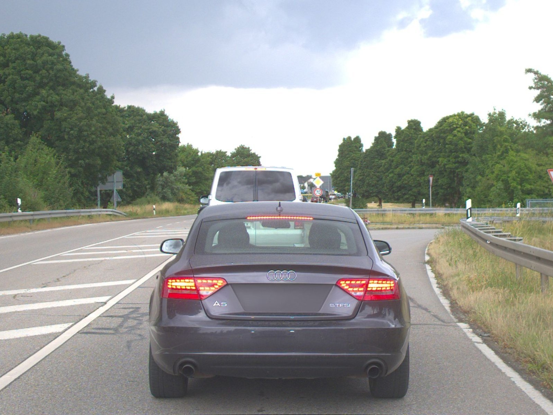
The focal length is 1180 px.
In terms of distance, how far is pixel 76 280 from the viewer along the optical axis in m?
19.7

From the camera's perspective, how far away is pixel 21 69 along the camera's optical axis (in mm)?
76969

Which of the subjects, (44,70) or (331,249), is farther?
(44,70)

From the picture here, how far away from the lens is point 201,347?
24.5 ft

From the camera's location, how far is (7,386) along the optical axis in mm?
8992

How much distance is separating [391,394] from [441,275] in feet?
42.4

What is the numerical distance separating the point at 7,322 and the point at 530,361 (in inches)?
241

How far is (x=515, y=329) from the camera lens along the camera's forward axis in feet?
37.9

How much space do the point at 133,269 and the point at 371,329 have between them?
15312mm

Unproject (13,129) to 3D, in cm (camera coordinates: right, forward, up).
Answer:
(-1632, 7376, 479)

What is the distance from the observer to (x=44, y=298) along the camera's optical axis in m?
16.2

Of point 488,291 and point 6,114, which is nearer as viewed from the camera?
point 488,291

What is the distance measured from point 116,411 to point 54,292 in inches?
365

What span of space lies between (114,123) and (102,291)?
61.1 m

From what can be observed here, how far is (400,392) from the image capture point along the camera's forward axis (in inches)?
317

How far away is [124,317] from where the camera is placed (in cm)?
1404

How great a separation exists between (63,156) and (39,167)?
61.1 inches

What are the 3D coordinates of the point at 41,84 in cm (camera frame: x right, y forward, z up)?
(-1514, 7640, 783)

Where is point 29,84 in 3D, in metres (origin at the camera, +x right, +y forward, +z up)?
(-15.84, 76.06, 7.83)

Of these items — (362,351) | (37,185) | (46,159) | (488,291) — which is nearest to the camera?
(362,351)

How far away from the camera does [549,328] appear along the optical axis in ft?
37.5

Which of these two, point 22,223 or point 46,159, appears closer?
point 22,223

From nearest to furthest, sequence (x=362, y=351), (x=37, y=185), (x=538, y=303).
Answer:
(x=362, y=351) < (x=538, y=303) < (x=37, y=185)
